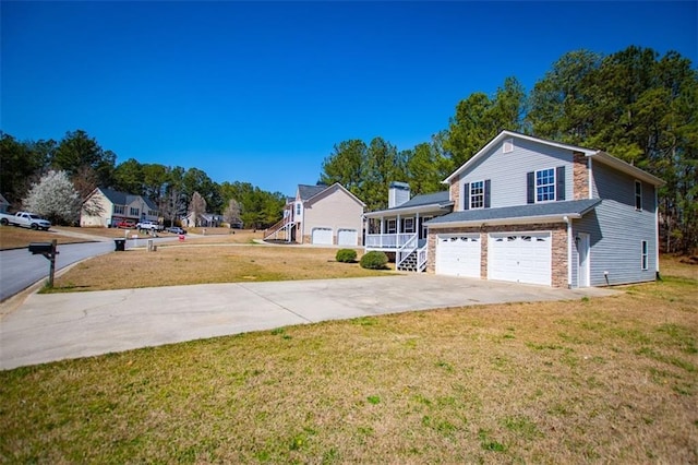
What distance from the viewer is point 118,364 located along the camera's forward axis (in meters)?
4.46

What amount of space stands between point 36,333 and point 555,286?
15.8 m

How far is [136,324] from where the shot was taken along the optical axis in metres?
6.39

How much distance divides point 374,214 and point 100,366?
22196 millimetres

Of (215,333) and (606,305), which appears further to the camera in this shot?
(606,305)

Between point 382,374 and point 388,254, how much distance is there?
71.9 ft

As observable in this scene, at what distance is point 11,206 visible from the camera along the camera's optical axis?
53.9m

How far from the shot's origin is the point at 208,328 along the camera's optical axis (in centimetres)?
628

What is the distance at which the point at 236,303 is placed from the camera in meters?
8.55

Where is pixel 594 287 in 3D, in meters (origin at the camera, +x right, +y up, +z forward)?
(10.49, -2.35, 13.98)

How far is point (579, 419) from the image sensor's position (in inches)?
132

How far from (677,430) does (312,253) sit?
27293 mm

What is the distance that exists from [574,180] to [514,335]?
39.0 feet

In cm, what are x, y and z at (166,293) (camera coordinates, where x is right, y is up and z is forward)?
(-542, -180, 973)

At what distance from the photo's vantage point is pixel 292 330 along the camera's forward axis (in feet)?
20.5

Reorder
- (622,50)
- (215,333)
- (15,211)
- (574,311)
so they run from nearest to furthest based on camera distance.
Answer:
(215,333), (574,311), (622,50), (15,211)

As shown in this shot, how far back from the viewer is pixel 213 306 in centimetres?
820

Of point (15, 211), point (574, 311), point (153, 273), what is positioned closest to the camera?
point (574, 311)

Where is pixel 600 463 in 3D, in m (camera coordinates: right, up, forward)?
(2.08, -1.91, 2.71)

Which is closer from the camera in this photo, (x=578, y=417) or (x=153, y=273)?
(x=578, y=417)

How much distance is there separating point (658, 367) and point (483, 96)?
31.5m

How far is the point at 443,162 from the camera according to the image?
1303 inches

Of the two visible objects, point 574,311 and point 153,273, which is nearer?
point 574,311
